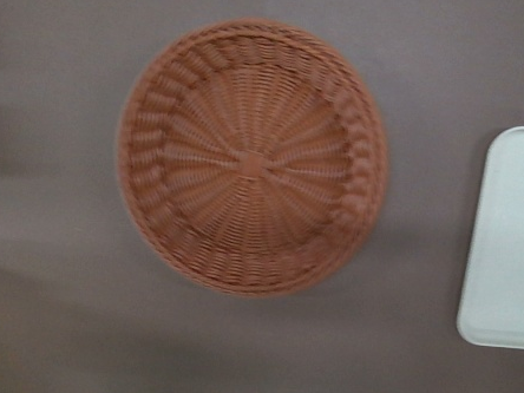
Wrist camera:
is the round reddish-brown wicker basket at (254, 143) thinner than 50 cm across
Answer:
yep
